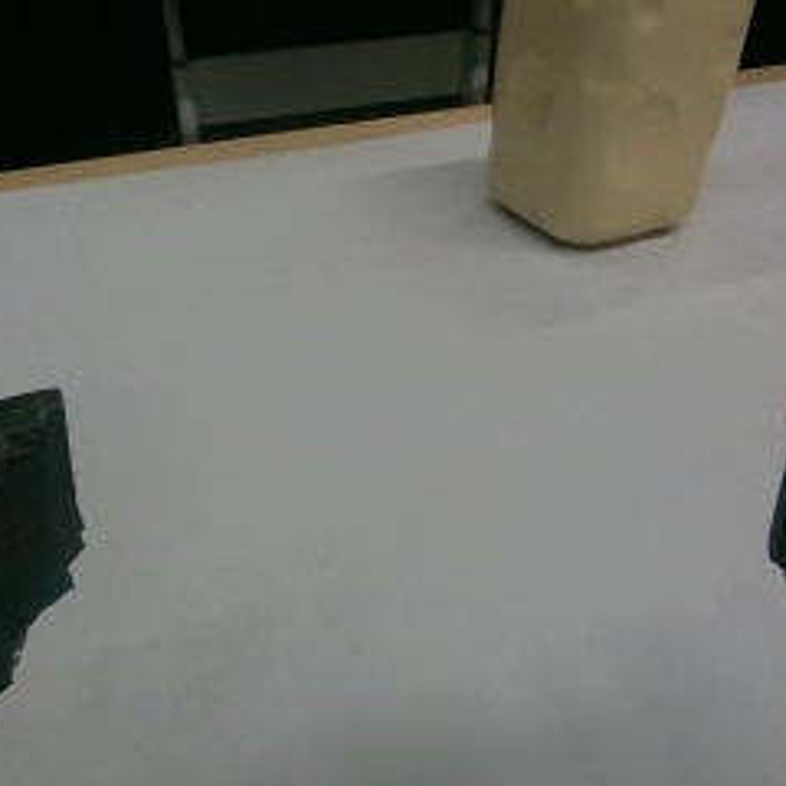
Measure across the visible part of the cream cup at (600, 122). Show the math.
True size: about 9.8 cm
Endpoints: (492, 122), (718, 122)
Size in the image = 718 - 492 = 226 px
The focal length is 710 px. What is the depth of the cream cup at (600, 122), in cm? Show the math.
Distance = focal length * true size / size in the image = 710 * 9.8 / 226 = 30.8 cm
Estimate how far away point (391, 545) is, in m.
0.196
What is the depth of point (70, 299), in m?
0.304
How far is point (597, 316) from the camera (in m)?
0.287
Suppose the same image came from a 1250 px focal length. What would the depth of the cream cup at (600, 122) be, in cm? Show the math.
Distance = focal length * true size / size in the image = 1250 * 9.8 / 226 = 54.2 cm
